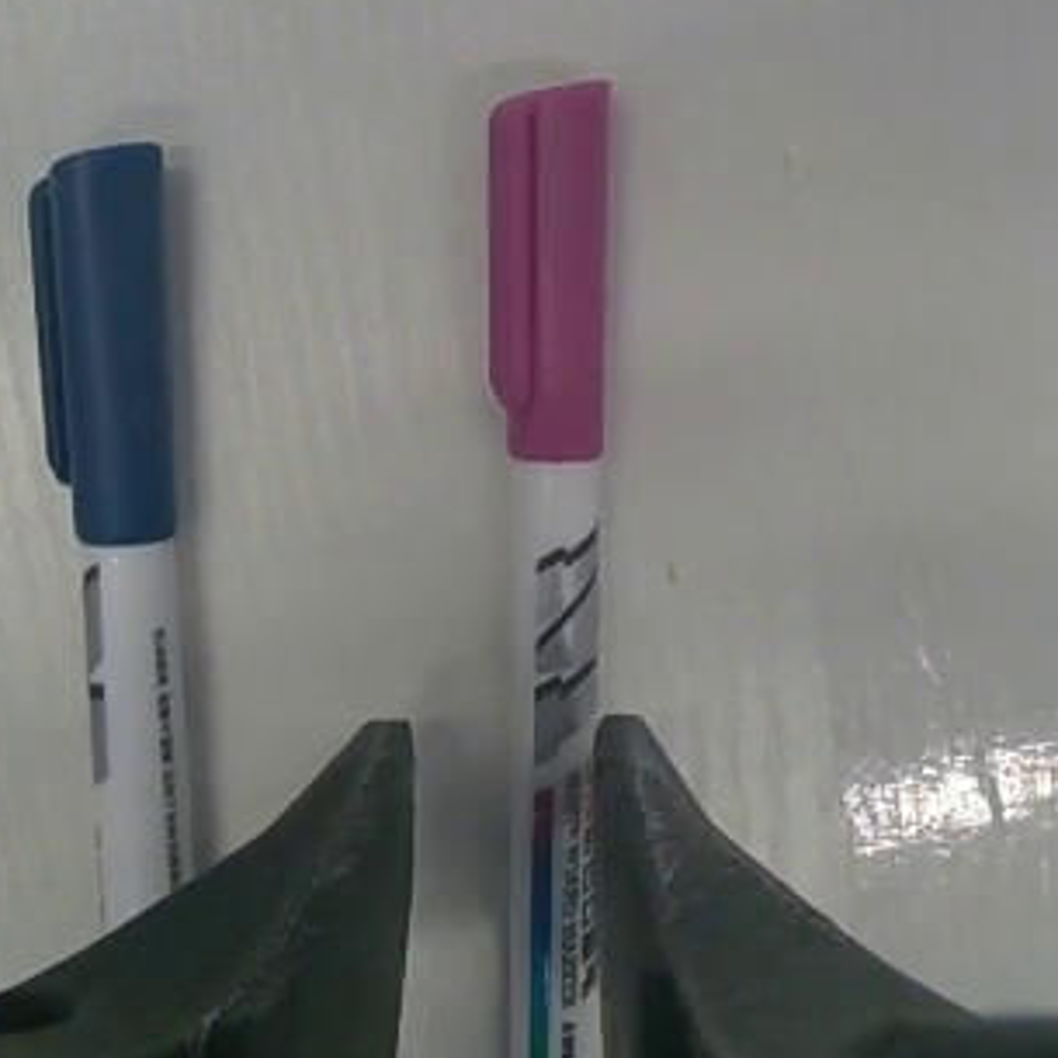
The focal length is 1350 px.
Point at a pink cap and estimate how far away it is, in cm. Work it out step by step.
Pixel: (542, 195)
Opposite edges: (549, 88), (549, 459)
Size in the image = 459 - 88 = 371 px
Real size: about 4.0 cm
Distance from the camera = focal length * real size / size in the image = 1350 * 4.0 / 371 = 14.6 cm
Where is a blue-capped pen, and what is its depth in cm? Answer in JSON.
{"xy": [95, 209], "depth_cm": 13.8}
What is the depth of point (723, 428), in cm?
16.0
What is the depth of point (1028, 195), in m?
0.16
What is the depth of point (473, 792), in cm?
16.2
